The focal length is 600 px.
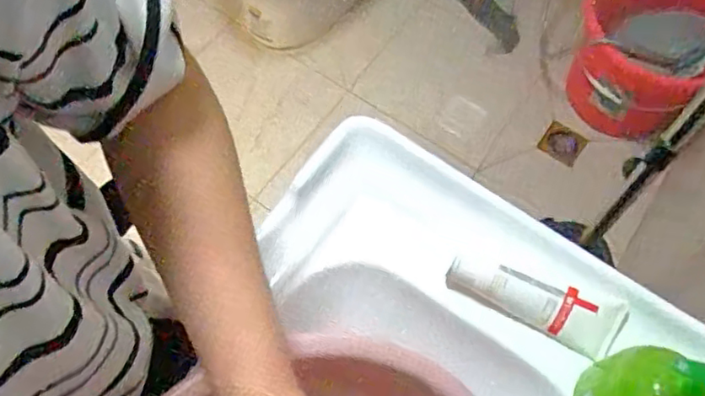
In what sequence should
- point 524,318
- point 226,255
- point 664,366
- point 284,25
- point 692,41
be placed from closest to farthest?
point 226,255 → point 664,366 → point 524,318 → point 692,41 → point 284,25

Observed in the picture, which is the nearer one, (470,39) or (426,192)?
(426,192)

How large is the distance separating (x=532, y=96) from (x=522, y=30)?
20.5cm

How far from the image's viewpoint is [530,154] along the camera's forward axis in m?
1.915

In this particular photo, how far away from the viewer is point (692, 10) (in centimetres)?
140.5

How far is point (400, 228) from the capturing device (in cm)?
60.5

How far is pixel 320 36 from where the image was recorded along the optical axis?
1.639 metres

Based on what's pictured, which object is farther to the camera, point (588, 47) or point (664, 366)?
point (588, 47)

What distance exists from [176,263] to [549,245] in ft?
1.231

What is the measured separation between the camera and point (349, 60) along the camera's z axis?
5.496 feet

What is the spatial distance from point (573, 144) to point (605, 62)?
27.3 cm

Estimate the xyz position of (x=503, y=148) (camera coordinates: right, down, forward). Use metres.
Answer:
(0.500, -0.164, 2.009)

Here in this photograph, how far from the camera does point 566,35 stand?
5.737 feet

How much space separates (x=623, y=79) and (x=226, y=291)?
1.538m

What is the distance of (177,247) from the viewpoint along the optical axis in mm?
355

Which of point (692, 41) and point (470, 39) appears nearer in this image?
point (692, 41)

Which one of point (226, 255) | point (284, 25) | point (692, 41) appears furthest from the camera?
point (284, 25)

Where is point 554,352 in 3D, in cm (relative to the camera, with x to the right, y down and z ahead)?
(19.2, 14.7, 57.5)

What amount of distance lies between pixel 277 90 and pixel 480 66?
2.341 feet

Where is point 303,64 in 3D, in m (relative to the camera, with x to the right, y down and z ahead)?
(-0.138, -0.375, 1.693)

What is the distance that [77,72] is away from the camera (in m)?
0.285

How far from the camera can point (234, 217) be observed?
361mm

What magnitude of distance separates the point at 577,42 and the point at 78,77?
5.464ft
